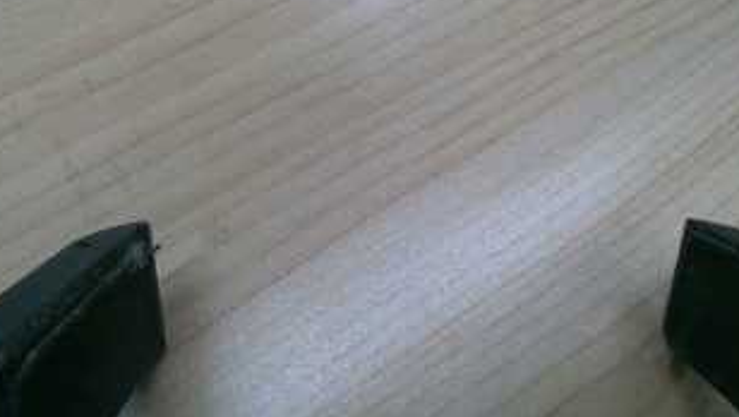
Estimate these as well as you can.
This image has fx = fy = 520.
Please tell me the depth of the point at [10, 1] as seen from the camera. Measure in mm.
157 mm.

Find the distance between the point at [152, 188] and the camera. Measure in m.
0.129 m.

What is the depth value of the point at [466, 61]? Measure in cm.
14.7 cm.

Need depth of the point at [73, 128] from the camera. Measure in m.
0.136 m.

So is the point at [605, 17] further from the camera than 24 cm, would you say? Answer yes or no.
No.

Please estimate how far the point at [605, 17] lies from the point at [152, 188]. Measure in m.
0.136 m.

